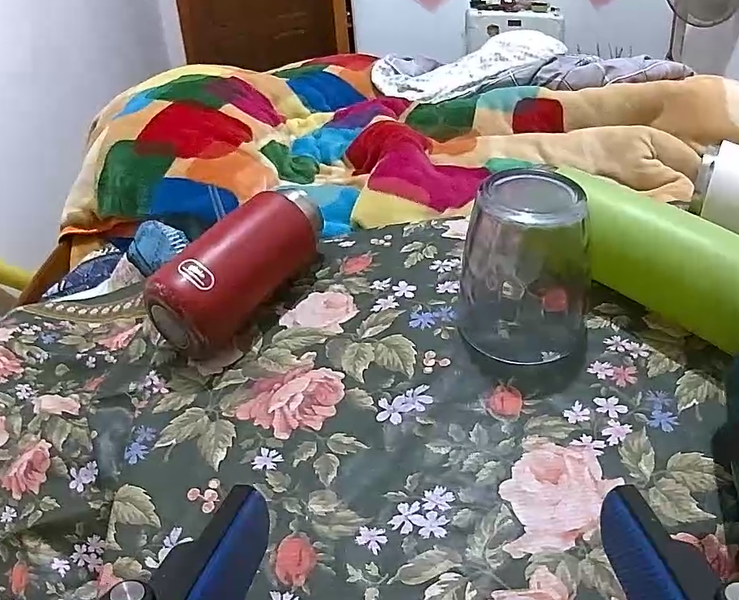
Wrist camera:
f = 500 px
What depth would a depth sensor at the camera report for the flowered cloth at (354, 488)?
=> 20.8 cm
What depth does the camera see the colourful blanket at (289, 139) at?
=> 80.7 cm
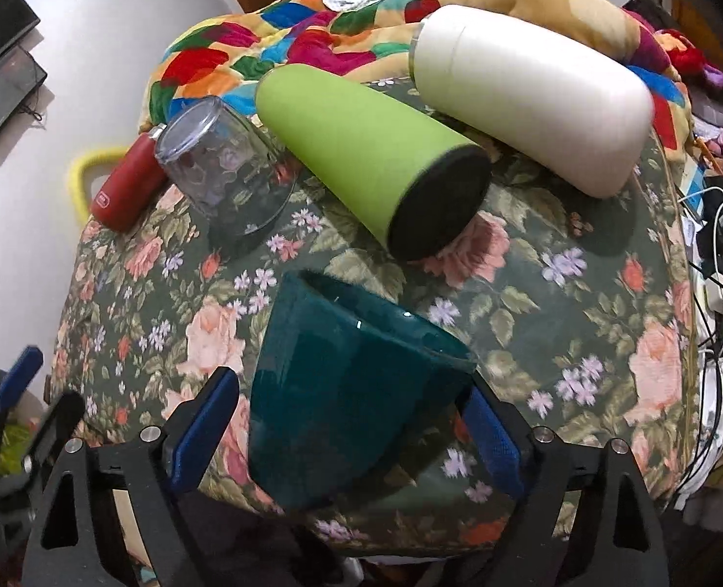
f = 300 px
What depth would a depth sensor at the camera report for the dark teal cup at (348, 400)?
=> 7.5 cm
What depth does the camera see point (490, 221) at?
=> 15.1 cm
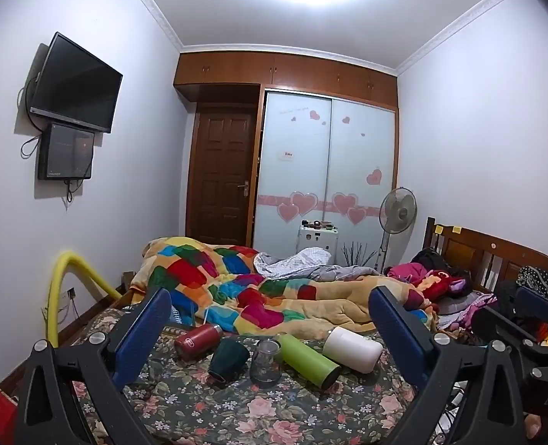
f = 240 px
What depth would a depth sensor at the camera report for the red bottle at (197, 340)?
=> 47.9 cm
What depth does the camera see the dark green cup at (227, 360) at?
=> 42.0 cm
